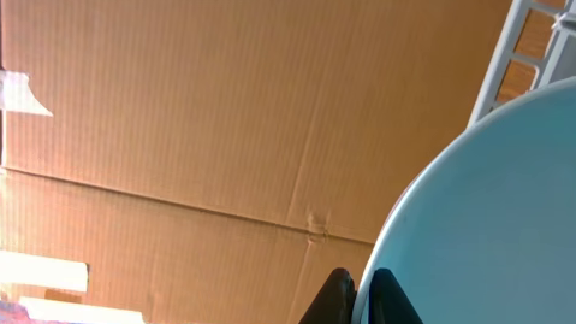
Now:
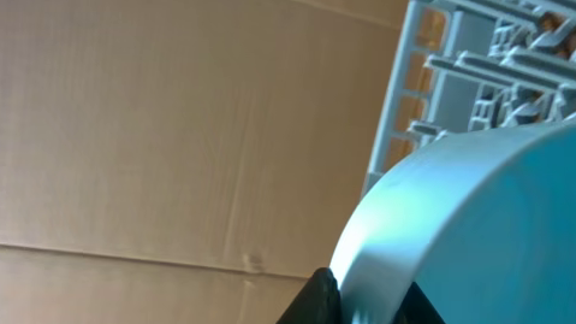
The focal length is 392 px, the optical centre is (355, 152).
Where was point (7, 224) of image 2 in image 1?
[90, 165]
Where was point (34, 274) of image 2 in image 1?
[113, 213]
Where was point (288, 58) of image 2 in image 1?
[369, 10]
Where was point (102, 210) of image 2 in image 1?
[175, 158]
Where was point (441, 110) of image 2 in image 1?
[556, 80]
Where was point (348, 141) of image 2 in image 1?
[426, 105]
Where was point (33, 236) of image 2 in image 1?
[112, 178]
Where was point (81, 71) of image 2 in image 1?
[158, 16]
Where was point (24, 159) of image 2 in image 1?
[105, 103]
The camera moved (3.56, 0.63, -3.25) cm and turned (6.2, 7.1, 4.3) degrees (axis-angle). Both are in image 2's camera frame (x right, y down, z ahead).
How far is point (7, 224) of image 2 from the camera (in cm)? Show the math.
Match in image 1: (90, 165)
Lens distortion: small
With the camera's turn undone = (90, 165) rotated by (-6.2, -7.1, -4.3) degrees = (12, 235)
Shift in y = 235 − 224 = 11 px
Pixels from centre = 235 − 152 = 83 px
Depth = (focal length × move down − pixels from centre × move ahead) ÷ shift = (392 × 0.63 − 83 × (-3.25)) ÷ 11 = (246.96 − (-269.75)) ÷ 11 = 516.71 ÷ 11 = 47.0 cm
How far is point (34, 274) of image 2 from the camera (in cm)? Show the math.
Match in image 1: (113, 213)
Lens distortion: small
With the camera's turn undone = (113, 213) rotated by (-6.2, -7.1, -4.3) degrees = (40, 288)
Shift in y = 288 − 274 = 14 px
Pixels from centre = 288 − 152 = 136 px
Depth = (focal length × move down − pixels from centre × move ahead) ÷ shift = (392 × 0.63 − 136 × (-3.25)) ÷ 14 = (246.96 − (-442)) ÷ 14 = 688.96 ÷ 14 = 49.2 cm
